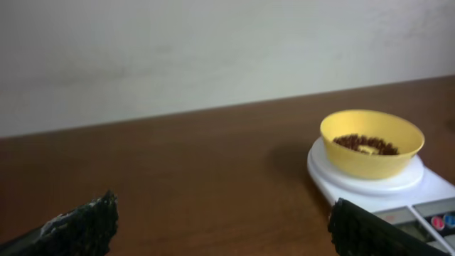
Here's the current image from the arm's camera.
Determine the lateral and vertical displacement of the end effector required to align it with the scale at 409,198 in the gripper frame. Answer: 22.2 cm right and 12.7 cm down
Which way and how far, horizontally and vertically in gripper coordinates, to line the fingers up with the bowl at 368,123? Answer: 21.7 cm right and 7.7 cm down
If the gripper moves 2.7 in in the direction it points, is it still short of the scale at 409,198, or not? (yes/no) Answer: yes
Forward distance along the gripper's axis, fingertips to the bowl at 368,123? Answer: 25.1 cm
